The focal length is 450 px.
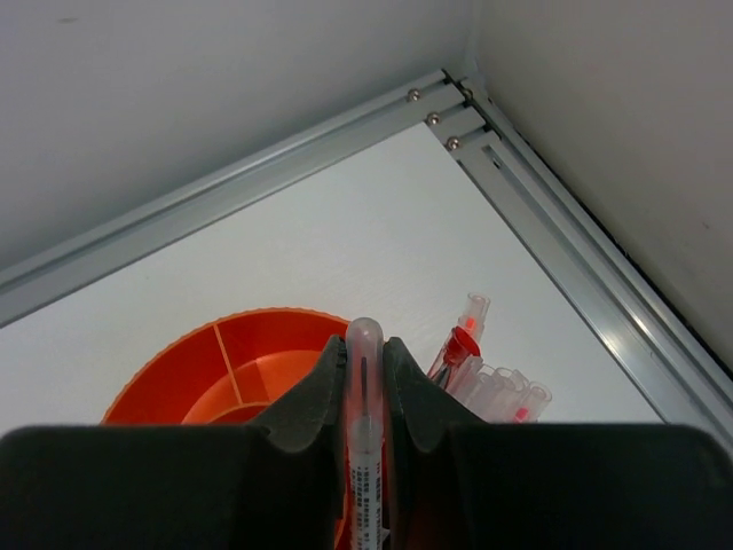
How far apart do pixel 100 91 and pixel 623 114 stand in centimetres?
34.1

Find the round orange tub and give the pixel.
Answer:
(206, 358)

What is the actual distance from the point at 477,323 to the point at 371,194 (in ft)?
0.394

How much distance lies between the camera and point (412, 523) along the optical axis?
63 mm

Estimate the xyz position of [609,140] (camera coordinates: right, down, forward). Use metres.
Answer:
(0.176, -0.102, 0.331)

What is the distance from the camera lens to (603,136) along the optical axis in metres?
0.334

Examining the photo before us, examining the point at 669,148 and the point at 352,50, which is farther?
the point at 352,50

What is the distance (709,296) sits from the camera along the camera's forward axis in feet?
1.045

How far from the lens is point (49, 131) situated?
271 mm

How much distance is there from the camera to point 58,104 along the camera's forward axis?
262 millimetres

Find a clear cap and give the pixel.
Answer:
(364, 395)

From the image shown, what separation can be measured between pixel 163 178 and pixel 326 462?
0.329 metres

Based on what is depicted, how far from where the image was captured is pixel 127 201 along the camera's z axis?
34.2 centimetres

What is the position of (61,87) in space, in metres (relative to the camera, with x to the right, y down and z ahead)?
(-0.178, -0.109, 0.256)

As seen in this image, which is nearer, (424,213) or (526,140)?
(424,213)

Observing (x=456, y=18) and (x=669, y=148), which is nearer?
(x=669, y=148)

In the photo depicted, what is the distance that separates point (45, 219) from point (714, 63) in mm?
431

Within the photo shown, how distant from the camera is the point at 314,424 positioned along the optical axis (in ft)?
0.259

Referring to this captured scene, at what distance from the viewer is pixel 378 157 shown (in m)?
0.342
